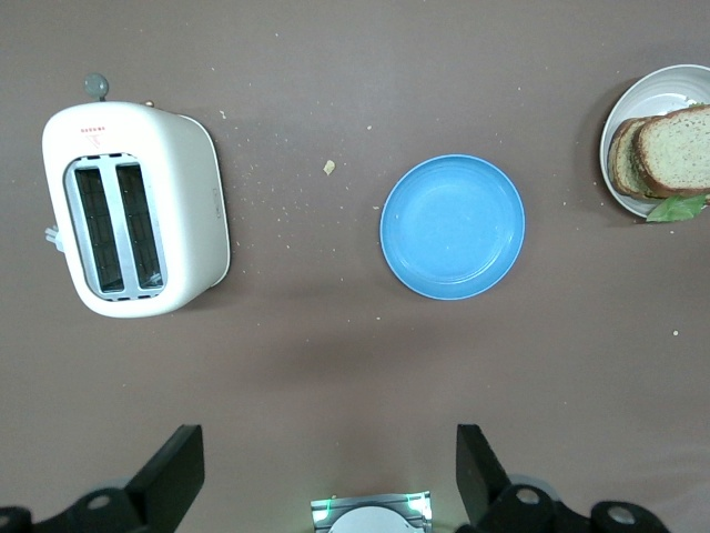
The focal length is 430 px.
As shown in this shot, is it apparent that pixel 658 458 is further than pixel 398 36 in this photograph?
Yes

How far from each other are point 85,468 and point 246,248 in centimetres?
44.8

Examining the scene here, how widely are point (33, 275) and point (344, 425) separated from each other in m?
0.504

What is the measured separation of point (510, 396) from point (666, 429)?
0.863 feet

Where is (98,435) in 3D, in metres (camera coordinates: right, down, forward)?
(-0.407, 0.257, 0.666)

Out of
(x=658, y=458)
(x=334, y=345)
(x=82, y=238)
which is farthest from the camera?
(x=658, y=458)

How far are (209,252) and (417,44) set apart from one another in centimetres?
37.4

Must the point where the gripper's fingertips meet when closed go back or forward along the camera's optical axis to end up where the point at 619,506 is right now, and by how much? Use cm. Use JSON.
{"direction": "back", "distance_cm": 6.7}

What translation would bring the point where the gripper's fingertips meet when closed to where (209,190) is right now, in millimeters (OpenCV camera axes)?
(-173, -161, 361)

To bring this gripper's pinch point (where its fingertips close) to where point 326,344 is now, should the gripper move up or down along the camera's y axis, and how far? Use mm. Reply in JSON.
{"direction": "down", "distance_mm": 47}

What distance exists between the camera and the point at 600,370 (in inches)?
25.90

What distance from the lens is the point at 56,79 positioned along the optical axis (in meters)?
0.553

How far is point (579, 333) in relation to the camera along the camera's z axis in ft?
2.113

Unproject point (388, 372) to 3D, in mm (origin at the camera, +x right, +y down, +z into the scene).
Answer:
(46, 153, 652)

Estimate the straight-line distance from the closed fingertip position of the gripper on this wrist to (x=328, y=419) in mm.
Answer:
532

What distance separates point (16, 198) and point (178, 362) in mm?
315

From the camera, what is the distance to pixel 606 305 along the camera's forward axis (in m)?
0.635

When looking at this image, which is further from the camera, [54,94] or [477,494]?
[54,94]

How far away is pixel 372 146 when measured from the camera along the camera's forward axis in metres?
0.580

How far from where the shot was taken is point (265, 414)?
26.14 inches

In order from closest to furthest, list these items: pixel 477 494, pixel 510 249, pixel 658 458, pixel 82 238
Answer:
1. pixel 477 494
2. pixel 82 238
3. pixel 510 249
4. pixel 658 458

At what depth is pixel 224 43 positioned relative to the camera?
0.548m

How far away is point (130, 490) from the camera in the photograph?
0.372 ft

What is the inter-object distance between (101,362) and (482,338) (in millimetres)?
571

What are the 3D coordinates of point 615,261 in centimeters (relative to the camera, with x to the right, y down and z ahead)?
(37.3, -1.4, 62.1)

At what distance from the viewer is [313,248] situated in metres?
0.609

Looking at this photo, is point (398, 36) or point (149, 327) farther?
point (149, 327)
